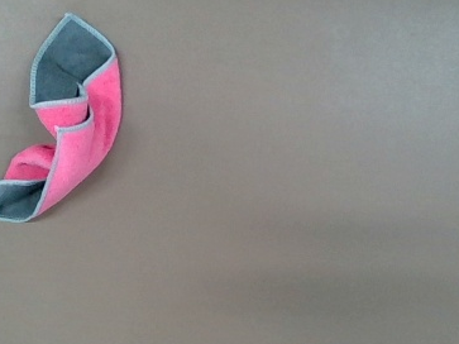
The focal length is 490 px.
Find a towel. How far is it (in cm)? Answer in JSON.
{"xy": [76, 101], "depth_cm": 48.3}
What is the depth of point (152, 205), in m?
0.577
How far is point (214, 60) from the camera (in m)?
0.551
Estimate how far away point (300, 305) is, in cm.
60.5
